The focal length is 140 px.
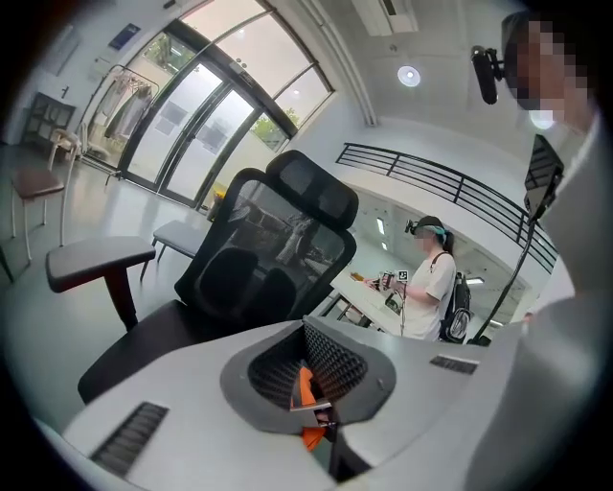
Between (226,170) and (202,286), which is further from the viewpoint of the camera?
(226,170)

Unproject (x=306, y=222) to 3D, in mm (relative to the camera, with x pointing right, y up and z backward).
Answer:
(-4, 86, -537)

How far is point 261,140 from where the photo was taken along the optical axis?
263.9 cm

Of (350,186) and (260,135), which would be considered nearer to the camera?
(260,135)

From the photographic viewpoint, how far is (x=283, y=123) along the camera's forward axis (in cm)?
262.4

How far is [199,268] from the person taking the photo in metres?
0.42

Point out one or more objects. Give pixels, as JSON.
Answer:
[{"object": "bag", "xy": [305, 389]}]

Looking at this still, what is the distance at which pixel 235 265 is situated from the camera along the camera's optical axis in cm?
46.0

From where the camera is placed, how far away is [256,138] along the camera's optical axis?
8.389ft

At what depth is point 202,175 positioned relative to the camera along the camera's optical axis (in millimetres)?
2281

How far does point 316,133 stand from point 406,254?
5.87m

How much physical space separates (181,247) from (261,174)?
68.1cm

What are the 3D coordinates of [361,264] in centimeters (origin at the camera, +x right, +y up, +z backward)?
(285.7, -96.4, -728.9)

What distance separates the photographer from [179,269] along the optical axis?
112.9cm

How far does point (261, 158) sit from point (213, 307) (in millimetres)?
3322

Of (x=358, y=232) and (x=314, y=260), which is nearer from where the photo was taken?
(x=314, y=260)

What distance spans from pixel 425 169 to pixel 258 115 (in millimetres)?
3719

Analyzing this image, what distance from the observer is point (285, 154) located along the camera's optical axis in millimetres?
459
